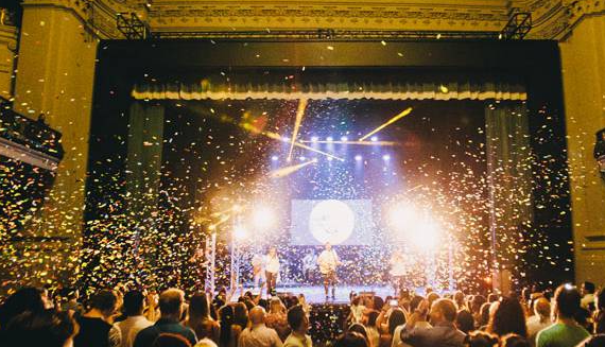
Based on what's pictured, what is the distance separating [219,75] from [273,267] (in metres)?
6.69

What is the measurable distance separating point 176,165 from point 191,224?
1900mm

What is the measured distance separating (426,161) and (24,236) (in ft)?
41.2

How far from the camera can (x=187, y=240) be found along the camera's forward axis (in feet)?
45.2

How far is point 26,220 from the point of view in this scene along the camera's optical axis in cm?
1189

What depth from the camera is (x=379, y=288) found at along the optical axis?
57.3 ft

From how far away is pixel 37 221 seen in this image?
1188 centimetres

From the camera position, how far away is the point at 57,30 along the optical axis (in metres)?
13.0

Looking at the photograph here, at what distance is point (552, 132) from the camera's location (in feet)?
42.1

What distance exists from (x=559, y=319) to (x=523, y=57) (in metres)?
11.7

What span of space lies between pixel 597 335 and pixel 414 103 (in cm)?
1247

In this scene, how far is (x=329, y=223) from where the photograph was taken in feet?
61.0

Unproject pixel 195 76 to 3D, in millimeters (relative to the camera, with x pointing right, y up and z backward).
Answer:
(-3068, 2734, -13593)

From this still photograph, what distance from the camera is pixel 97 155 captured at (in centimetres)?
1303

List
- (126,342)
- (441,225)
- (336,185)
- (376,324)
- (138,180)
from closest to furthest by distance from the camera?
1. (126,342)
2. (376,324)
3. (138,180)
4. (441,225)
5. (336,185)

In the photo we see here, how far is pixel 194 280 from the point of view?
1323 cm

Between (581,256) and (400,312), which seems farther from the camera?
(581,256)

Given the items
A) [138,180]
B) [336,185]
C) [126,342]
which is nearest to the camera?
[126,342]

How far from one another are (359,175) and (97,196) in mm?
10299

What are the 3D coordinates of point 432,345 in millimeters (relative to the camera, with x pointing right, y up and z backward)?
(1044, -1382, -3422)

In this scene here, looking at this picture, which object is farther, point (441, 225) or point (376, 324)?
point (441, 225)

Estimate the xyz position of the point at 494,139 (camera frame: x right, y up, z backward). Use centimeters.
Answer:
(571, 97, -1326)

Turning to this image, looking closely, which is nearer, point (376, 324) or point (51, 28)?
point (376, 324)
